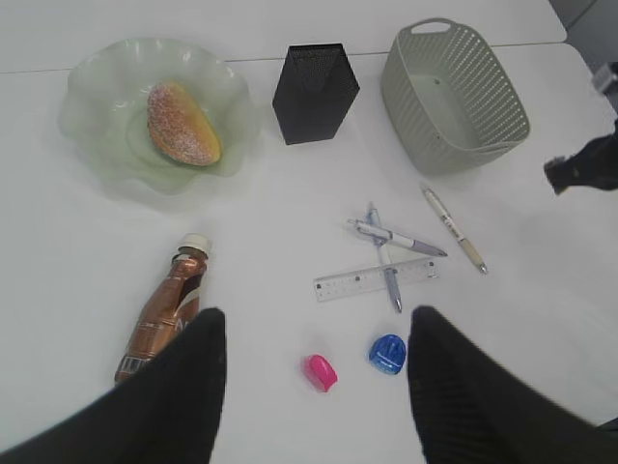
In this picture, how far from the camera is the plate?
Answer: 57 cm
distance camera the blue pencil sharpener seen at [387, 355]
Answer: 54 cm
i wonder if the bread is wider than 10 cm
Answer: No
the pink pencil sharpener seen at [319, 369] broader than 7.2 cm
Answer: No
